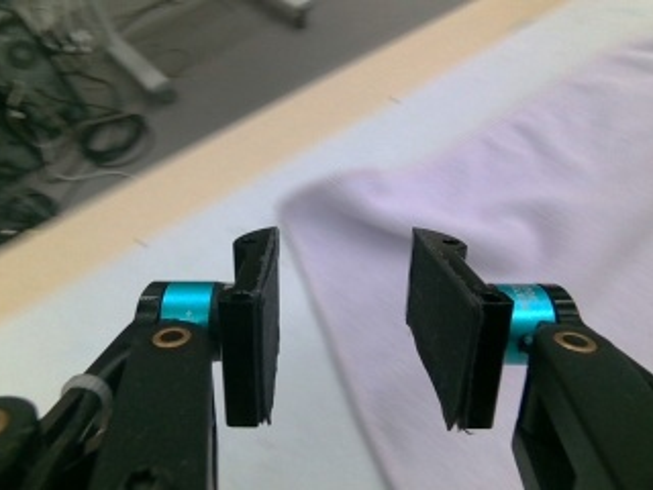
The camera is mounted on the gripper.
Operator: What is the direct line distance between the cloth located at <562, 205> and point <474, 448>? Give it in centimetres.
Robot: It's about 14.3 centimetres.
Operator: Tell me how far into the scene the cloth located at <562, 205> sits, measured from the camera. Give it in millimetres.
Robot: Estimated at 253 millimetres.
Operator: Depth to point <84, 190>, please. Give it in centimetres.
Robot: 120.8 centimetres, roughly.
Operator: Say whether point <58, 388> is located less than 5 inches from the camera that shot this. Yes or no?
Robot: no
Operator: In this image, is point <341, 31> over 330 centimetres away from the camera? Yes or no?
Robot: no
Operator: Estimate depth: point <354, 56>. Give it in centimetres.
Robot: Somewhere near 140.5 centimetres.
